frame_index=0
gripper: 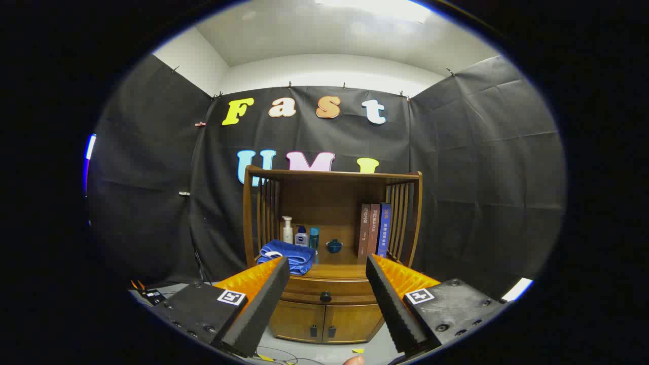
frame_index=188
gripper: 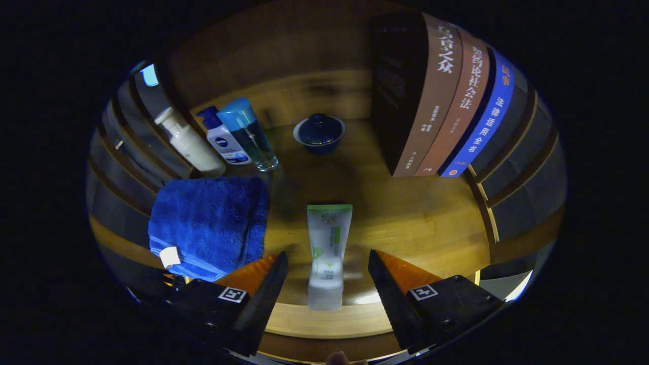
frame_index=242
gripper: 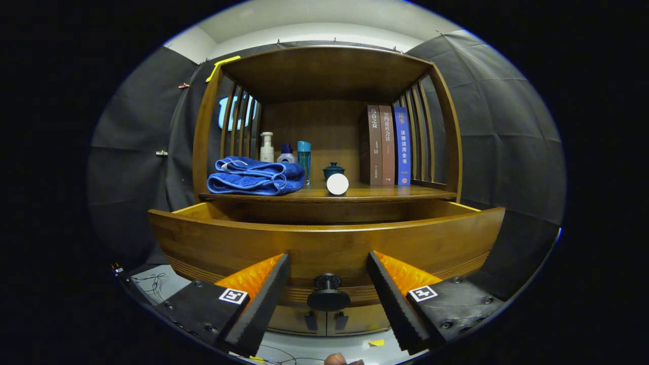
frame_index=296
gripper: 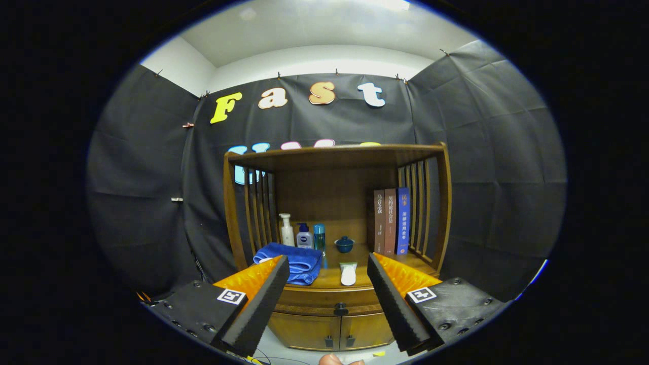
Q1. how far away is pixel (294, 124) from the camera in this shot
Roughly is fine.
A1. About 1.06 m.

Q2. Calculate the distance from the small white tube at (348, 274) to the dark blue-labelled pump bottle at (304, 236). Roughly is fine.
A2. About 0.25 m.

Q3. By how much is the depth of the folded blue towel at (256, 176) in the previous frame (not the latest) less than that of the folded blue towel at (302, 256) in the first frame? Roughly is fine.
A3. 0.24 m.

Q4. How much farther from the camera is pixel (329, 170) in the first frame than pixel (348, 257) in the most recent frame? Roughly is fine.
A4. 0.63 m.

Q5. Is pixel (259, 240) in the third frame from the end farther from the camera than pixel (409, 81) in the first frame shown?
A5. No.

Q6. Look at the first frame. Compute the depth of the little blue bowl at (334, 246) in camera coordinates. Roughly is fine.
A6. About 0.68 m.

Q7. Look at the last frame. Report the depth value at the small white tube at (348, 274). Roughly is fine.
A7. About 0.38 m.

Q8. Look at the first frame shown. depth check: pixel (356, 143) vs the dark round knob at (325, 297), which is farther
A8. Pixel (356, 143).

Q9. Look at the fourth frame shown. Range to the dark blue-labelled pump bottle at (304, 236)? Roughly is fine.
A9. About 0.58 m.

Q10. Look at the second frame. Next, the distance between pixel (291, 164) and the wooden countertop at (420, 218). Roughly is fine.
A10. About 0.21 m.

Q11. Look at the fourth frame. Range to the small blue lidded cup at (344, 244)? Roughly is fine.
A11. About 0.56 m.

